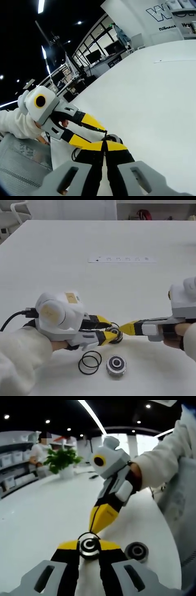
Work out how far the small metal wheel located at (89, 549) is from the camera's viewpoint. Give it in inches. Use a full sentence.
The distance from the camera to the small metal wheel located at (89, 549) is 4.6 inches.

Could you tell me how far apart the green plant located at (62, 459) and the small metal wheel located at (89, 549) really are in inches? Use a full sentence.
The direct distance between the green plant located at (62, 459) and the small metal wheel located at (89, 549) works out to 27.7 inches.

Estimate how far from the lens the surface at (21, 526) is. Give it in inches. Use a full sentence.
Looking through the camera, the surface at (21, 526) is about 7.0 inches away.

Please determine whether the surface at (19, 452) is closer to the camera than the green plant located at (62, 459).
no

